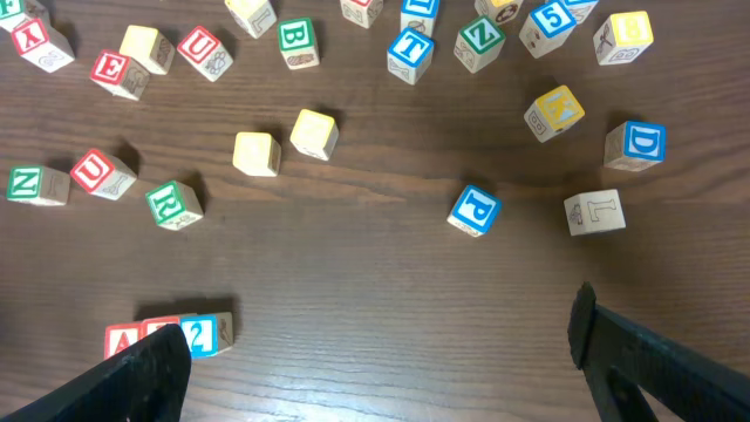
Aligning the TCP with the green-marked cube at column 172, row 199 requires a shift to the left.
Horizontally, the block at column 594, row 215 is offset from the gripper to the right.
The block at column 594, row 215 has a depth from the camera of twenty-nine centimetres.
